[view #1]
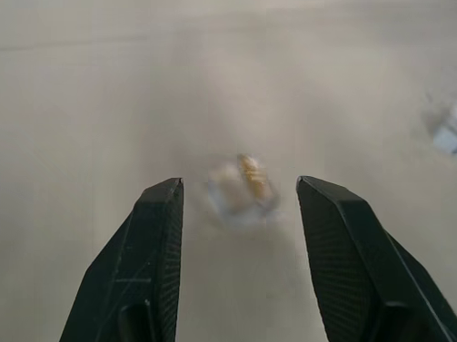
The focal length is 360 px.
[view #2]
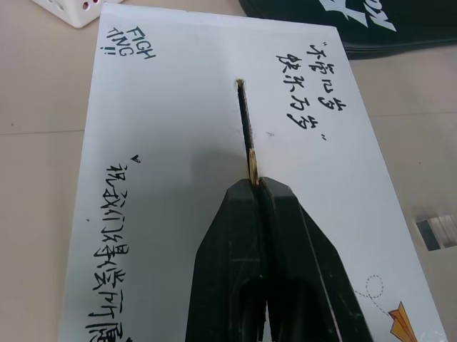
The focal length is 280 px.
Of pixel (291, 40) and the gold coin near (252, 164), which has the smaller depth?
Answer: the gold coin near (252, 164)
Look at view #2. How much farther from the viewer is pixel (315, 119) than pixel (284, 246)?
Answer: That's about 7.4 centimeters.
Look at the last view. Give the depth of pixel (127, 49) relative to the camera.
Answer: It's about 13.2 centimeters away.
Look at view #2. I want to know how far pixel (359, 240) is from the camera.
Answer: 11.4 centimeters from the camera.
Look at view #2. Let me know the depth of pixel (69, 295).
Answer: That's 8.7 centimeters.
